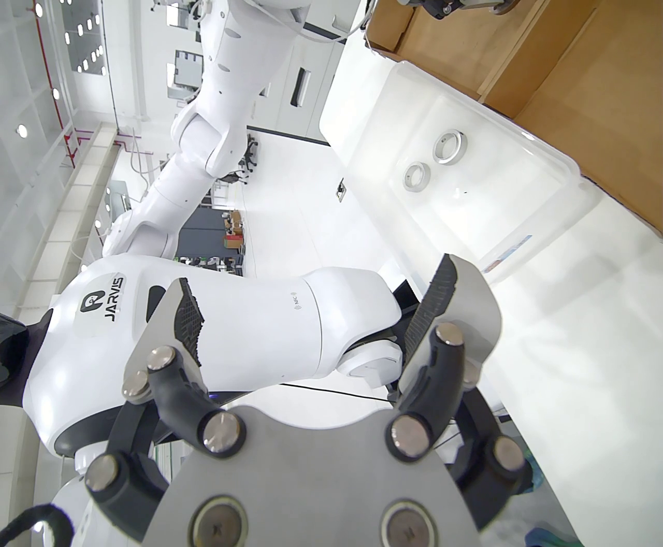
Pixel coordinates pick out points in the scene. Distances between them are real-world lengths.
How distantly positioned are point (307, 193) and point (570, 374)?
7.929 feet

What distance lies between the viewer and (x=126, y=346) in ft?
1.01

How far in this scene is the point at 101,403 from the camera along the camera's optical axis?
0.947ft

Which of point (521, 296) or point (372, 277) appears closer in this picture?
point (521, 296)

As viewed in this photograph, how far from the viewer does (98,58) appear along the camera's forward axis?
3847mm

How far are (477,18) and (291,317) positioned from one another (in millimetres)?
546

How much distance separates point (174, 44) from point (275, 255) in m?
4.05

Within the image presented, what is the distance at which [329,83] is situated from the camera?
0.86m

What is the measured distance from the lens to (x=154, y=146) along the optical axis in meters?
5.12

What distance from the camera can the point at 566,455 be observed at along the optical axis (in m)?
0.24

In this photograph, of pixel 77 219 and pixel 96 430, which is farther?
pixel 77 219

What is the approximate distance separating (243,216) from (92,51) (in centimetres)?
364.0

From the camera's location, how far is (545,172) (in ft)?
0.86

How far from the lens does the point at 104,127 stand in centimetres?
472.3

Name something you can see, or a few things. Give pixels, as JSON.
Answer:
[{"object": "office chair", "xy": [249, 153]}]

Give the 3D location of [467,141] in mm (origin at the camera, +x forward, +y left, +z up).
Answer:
(346, -219, 181)

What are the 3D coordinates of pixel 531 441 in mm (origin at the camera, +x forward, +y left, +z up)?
(275, -263, -215)

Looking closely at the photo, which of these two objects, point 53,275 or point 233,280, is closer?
point 233,280
